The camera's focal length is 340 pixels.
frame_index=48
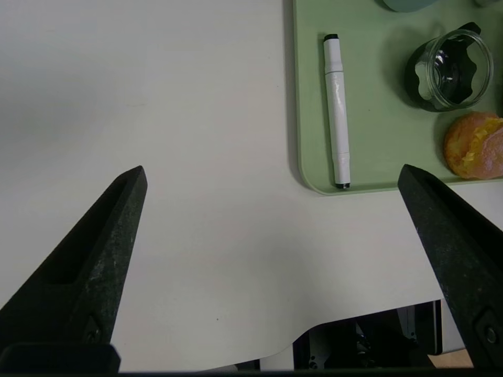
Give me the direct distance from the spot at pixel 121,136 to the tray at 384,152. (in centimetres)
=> 27.3 centimetres.
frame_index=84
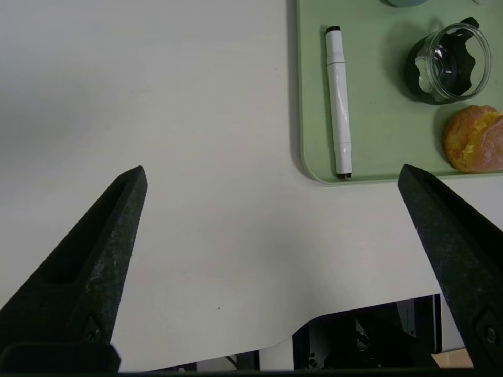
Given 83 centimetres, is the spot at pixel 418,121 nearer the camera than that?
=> Yes.
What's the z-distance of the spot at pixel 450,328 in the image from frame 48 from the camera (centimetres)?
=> 53.9 centimetres.
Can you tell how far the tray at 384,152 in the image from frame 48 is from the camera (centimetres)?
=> 37.2 centimetres.
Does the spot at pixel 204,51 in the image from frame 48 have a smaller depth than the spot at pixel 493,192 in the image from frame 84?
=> Yes.
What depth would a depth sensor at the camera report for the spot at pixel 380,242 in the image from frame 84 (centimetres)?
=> 38.7 centimetres.
